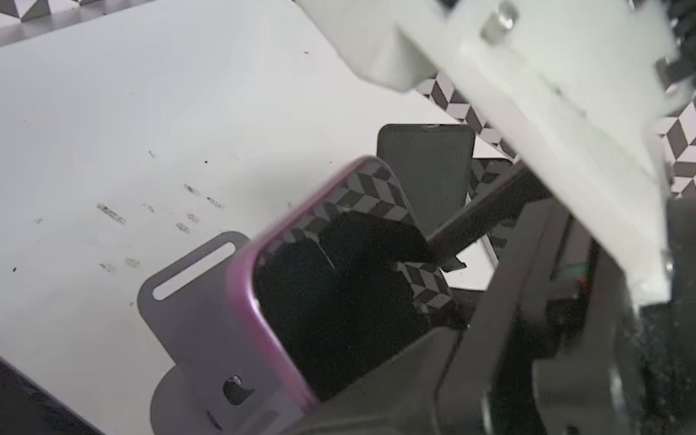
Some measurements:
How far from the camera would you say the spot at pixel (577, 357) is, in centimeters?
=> 7.0 cm
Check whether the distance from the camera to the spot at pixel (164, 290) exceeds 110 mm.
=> yes
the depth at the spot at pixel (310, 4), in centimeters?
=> 9.7 cm
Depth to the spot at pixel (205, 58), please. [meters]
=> 0.515 m
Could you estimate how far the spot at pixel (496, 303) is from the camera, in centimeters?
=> 9.1 cm
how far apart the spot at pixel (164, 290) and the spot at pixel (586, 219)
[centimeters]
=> 20.2 cm
